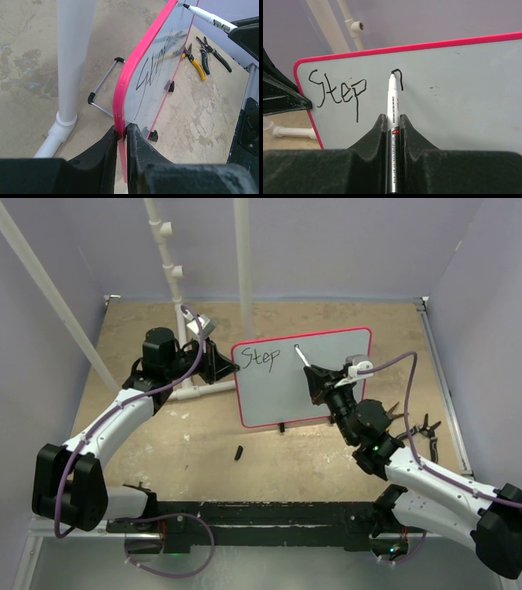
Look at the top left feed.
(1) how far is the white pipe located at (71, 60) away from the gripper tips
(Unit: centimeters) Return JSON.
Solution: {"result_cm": 8.1}
